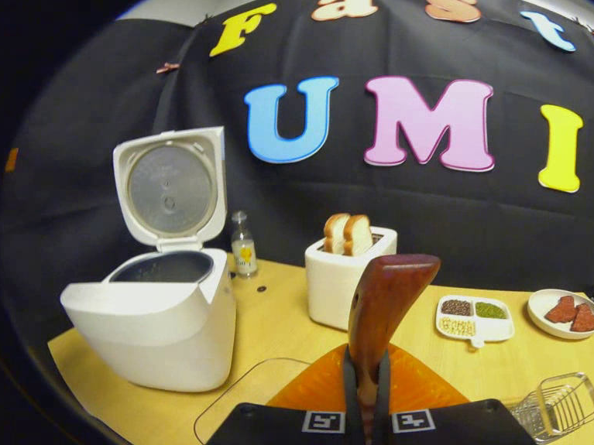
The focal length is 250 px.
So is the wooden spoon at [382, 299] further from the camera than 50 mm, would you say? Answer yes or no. yes
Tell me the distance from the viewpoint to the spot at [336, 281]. ~388 mm
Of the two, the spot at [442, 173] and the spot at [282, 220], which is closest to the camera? the spot at [442, 173]
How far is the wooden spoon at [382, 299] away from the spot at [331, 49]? ~830 mm
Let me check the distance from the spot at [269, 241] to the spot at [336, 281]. ~471 mm
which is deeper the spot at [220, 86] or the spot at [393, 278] the spot at [220, 86]
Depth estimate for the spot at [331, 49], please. ~600 mm
